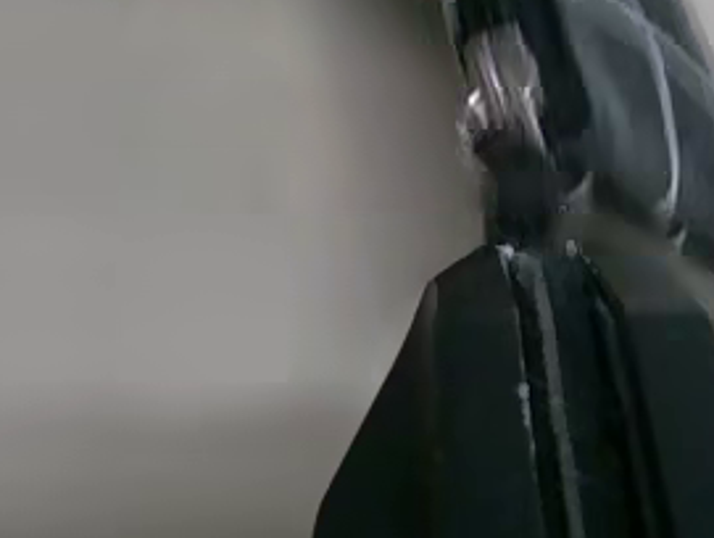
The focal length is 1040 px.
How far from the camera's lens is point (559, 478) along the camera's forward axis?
6.4 centimetres

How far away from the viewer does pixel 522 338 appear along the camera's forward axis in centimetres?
7.3

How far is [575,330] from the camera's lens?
74 millimetres

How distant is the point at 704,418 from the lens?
0.065 metres

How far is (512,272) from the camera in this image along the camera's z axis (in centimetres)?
7.9

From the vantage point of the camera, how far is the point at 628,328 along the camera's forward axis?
0.234 feet

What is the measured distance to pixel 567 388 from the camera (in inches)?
2.73

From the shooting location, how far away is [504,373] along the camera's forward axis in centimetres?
7.0

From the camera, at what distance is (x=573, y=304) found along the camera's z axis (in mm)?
76
